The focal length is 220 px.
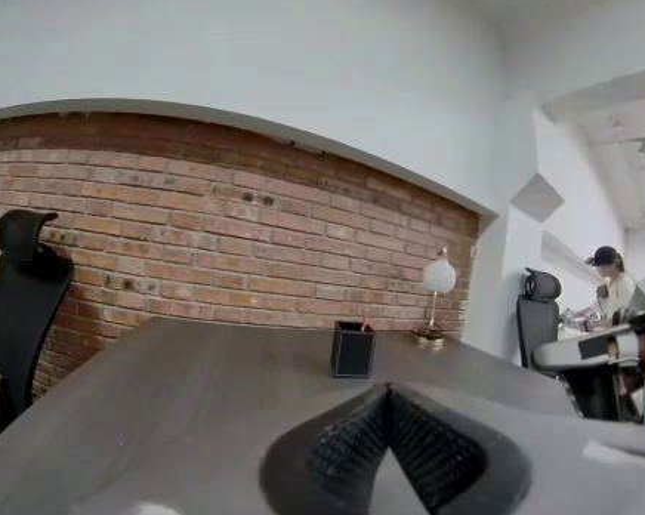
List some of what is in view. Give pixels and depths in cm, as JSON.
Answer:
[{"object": "holder", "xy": [351, 347], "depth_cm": 47.4}]

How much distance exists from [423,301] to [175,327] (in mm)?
981

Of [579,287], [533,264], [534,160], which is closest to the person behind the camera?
[534,160]

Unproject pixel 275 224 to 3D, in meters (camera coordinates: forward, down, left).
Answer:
(0.810, -0.118, 0.166)

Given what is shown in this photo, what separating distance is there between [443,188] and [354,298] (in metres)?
0.611

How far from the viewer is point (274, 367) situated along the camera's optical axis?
49.8 cm

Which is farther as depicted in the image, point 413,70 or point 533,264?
point 533,264

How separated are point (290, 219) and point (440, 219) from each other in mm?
699

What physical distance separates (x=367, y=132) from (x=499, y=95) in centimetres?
110.0

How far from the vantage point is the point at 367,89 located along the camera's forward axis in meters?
0.746

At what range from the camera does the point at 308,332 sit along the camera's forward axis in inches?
31.48

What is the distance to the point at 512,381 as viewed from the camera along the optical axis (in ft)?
1.406

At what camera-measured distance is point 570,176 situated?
1192 mm

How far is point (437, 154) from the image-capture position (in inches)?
32.22

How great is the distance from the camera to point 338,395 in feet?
1.318

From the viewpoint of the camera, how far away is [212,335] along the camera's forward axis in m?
0.643

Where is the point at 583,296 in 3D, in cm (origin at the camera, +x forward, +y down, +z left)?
(154.9, 43.5, -318.7)

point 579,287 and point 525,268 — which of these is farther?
point 579,287
